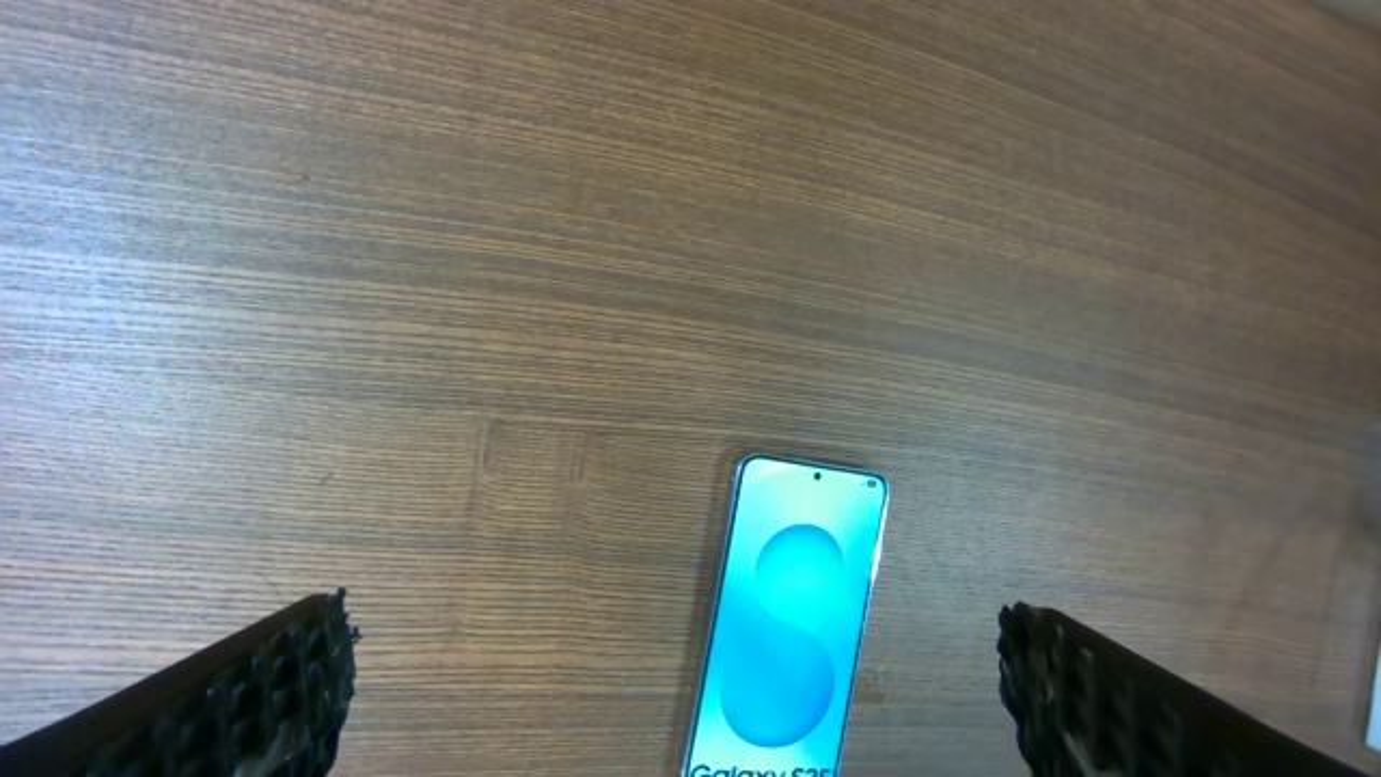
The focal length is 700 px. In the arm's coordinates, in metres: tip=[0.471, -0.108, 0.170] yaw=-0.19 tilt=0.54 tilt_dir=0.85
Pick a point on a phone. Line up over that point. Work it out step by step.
Phone: pixel (808, 514)
Where the gripper would land: (550, 477)
Offset right in the picture ≈ 0.106 m
Offset up in the picture ≈ -0.017 m
Picture right, in the arm's axes = (cos(yaw), sin(yaw)) = (cos(-0.19), sin(-0.19)) = (0.982, -0.189)
Picture up, in the arm's axes = (-sin(yaw), cos(yaw)) = (0.189, 0.982)
Move = offset right · picture right + offset up · picture up = 0.106 · (0.982, -0.189) + (-0.017) · (0.189, 0.982) = (0.101, -0.037) m
New position = tip + move = (0.471, -0.108) + (0.101, -0.037) = (0.572, -0.145) m
Distance to move = √(0.101² + (-0.037)²) = 0.108 m
Lined up before moving (within 0.02 m)? 0.108 ≥ 0.02, so no
